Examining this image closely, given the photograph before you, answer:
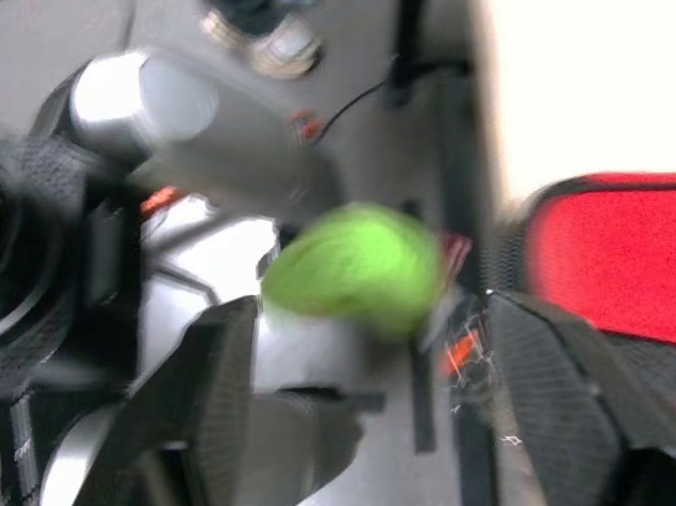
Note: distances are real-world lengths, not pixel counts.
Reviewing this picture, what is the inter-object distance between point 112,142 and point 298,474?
0.904 ft

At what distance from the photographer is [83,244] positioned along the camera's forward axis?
0.865 ft

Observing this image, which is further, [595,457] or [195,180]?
[195,180]

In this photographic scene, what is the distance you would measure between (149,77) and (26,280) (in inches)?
5.83

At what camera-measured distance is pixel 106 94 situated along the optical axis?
0.978ft

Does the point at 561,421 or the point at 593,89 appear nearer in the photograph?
the point at 561,421

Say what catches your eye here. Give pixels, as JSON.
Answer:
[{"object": "green tag", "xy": [352, 274]}]

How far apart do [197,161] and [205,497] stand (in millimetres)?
294

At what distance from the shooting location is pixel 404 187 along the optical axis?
94.6 centimetres

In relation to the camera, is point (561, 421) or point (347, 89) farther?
point (347, 89)

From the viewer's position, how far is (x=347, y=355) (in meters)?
0.870

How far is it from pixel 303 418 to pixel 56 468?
0.654 ft

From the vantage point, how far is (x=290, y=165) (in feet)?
1.360

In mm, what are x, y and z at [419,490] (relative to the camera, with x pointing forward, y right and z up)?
(809, 137, -398)

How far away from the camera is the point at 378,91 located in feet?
3.271

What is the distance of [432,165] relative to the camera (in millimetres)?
952

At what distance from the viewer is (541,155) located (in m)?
0.197

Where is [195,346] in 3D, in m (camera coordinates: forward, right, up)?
(0.076, -0.023, -0.015)
